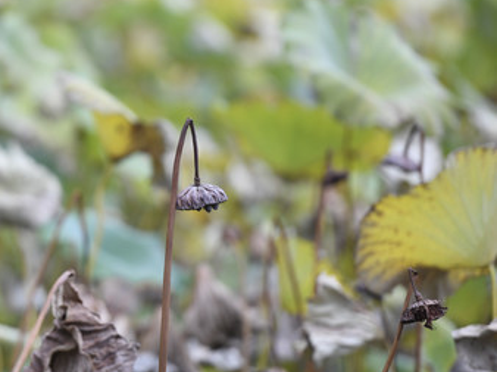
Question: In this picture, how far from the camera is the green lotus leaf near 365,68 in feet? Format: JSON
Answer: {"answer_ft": 9.7}

